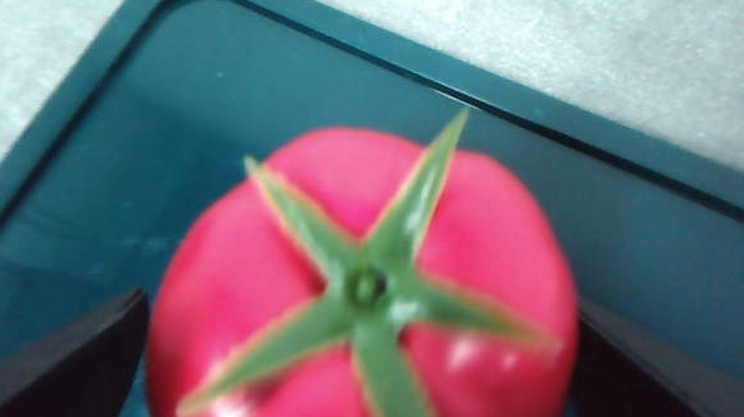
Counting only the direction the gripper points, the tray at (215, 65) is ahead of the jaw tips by 8 cm.
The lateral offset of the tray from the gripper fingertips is 4 cm to the left.
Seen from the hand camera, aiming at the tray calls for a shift up.
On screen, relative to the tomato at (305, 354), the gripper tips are higher.
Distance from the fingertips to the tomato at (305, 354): 4 cm.
